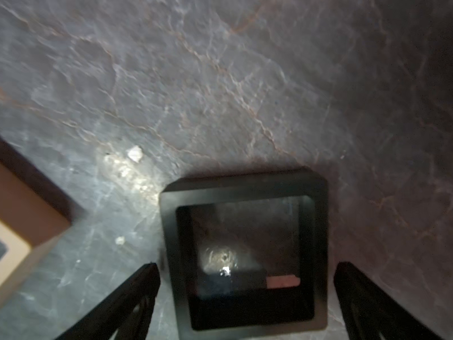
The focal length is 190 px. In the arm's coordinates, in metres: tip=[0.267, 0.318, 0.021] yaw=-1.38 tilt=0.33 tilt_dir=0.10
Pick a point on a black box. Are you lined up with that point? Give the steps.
Black box: at (246, 250)
Spot straight below the gripper: (244, 263)
Offset right in the picture ≈ 0.002 m
Offset up in the picture ≈ 0.008 m
Picture right, in the arm's axes = (cos(yaw), sin(yaw)) = (cos(-1.38), sin(-1.38)) = (0.190, -0.982)
Picture up, in the arm's axes = (-sin(yaw), cos(yaw)) = (0.982, 0.190)
Move = offset right × picture right + offset up × picture up = 0.002 × (0.190, -0.982) + 0.008 × (0.982, 0.190) = (0.008, 0.000) m
New position = tip + move = (0.267, 0.318) + (0.008, 0.000) = (0.275, 0.318) m
Length of the move = √(0.008² + 0.000²) = 0.008 m
Lined up (within 0.02 m)? 0.008 < 0.02, so yes
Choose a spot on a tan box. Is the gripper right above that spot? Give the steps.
Tan box: at (19, 205)
Spot straight below the gripper: (244, 263)
Offset right in the picture ≈ -0.101 m
Offset up in the picture ≈ 0.035 m
Picture right, in the arm's axes = (cos(yaw), sin(yaw)) = (cos(-1.38), sin(-1.38)) = (0.190, -0.982)
Picture up, in the arm's axes = (-sin(yaw), cos(yaw)) = (0.982, 0.190)
Move = offset right × picture right + offset up × picture up = -0.101 × (0.190, -0.982) + 0.035 × (0.982, 0.190) = (0.015, 0.106) m
New position = tip + move = (0.267, 0.318) + (0.015, 0.106) = (0.282, 0.424) m
Length of the move = √(0.015² + 0.106²) = 0.107 m
Lined up (within 0.02 m)? 0.107 ≥ 0.02, so no
